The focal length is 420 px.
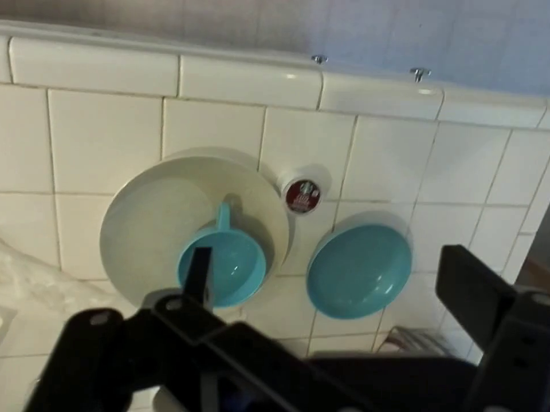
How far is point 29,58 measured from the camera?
1.250 ft

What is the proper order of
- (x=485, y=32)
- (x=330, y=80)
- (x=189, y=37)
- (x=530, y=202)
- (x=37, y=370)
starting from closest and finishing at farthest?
(x=330, y=80) → (x=37, y=370) → (x=530, y=202) → (x=189, y=37) → (x=485, y=32)

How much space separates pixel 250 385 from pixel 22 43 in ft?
1.372

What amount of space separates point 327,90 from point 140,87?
0.670ft

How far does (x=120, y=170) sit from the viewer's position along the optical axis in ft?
1.469

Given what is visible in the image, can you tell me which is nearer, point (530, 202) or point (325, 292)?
point (325, 292)

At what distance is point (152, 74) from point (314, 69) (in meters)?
0.178

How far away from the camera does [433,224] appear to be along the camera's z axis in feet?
1.978

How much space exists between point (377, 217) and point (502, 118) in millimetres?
201

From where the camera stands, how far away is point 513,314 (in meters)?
0.109

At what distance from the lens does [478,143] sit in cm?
56.6

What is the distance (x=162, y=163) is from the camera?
1.420ft

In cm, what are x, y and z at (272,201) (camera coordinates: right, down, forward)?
(-0.4, -0.5, 49.3)

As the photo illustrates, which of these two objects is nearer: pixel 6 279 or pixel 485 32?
pixel 6 279

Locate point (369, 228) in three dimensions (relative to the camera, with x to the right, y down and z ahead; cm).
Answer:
(12.2, 2.9, 55.7)

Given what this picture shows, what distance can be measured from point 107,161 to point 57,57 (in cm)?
11.1

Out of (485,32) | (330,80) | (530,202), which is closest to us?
(330,80)

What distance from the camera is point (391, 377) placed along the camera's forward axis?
9.2 centimetres

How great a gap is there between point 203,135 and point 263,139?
2.72 inches

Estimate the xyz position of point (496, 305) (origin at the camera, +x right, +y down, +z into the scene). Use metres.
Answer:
(0.065, 0.030, 0.129)

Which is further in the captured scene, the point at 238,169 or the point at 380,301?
the point at 380,301

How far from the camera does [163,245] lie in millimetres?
491

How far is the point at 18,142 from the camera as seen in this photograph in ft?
1.336
